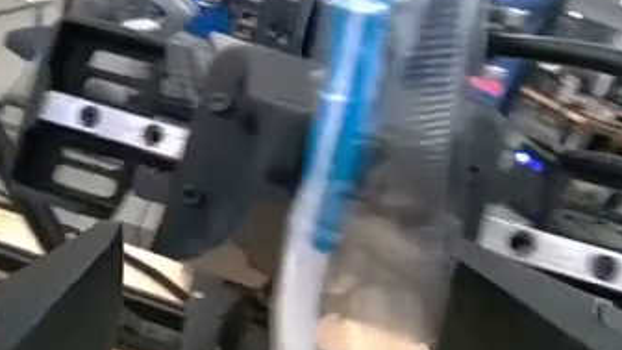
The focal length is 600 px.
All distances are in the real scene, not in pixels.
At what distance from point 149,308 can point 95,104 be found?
1.473ft

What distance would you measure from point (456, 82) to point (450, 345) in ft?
0.137

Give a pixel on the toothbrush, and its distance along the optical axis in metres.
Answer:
[352, 69], 0.081 metres

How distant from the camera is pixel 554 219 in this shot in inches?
6.86

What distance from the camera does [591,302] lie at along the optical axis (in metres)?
0.083

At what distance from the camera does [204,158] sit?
0.497 feet

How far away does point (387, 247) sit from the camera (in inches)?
3.64

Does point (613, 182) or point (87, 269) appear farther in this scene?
point (613, 182)

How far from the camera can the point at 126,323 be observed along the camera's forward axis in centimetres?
53.9

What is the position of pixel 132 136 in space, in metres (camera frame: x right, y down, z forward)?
(-0.052, -0.011, 0.170)

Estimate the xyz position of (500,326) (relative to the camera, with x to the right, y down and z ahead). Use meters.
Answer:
(0.024, 0.020, 0.085)

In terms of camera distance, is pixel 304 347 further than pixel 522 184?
No

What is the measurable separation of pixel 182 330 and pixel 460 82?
0.550 meters

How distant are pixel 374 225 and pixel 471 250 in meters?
0.017

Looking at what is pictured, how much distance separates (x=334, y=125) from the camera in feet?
0.281

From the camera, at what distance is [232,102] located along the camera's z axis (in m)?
0.153

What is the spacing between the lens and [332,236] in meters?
0.092
